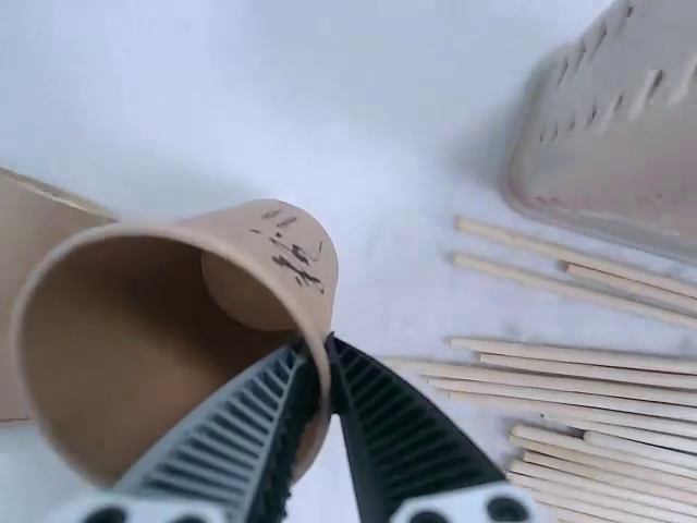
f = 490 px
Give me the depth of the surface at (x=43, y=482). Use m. Around 0.246 meters.
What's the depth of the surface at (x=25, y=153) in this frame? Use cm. Around 22.7 centimeters.
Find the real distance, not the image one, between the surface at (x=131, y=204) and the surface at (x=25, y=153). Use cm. Around 5.5 centimeters.
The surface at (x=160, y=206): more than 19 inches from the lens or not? No.
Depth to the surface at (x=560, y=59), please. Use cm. Around 19.2 centimeters.
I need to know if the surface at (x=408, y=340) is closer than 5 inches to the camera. No.
